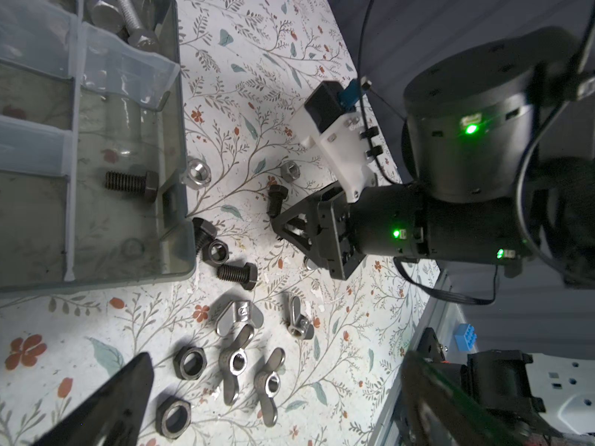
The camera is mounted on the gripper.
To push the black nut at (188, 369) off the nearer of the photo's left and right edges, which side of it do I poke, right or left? right
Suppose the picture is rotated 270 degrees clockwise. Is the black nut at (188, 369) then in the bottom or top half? bottom
